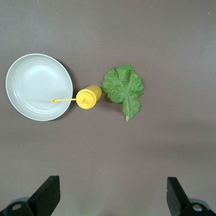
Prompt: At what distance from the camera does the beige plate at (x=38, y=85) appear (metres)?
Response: 0.556 metres or so.

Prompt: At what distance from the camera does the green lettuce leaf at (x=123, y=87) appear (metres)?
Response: 0.554 metres or so.

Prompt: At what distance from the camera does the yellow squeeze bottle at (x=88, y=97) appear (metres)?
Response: 0.419 metres or so.

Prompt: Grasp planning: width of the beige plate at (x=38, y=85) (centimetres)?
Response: Around 19.6 centimetres, I'd say.

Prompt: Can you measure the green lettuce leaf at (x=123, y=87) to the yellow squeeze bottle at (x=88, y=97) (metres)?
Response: About 0.161 metres apart.

